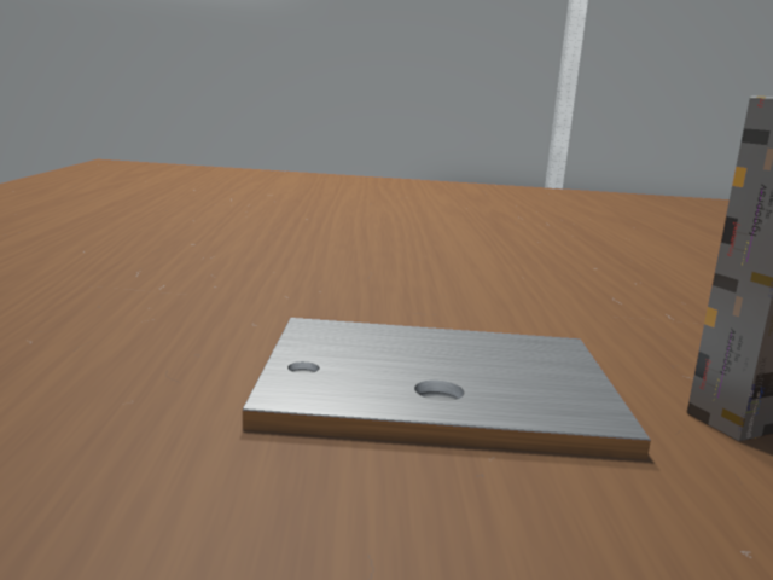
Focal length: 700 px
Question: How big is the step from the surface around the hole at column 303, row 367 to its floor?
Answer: 0.4 centimeters.

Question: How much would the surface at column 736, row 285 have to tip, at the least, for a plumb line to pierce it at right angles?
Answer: 90 degrees.

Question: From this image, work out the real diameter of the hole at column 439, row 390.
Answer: 2.3 centimeters.

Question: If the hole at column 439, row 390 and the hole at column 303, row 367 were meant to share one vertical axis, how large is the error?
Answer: 6.6 centimeters.

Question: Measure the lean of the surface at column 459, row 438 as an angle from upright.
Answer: 0 degrees.

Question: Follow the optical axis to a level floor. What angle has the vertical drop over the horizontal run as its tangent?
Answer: 16 degrees.

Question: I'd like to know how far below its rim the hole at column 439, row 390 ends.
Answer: 0.6 centimeters.

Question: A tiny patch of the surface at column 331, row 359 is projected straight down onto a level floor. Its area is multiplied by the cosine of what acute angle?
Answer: 0 degrees.

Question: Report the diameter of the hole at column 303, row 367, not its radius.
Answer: 1.5 centimeters.

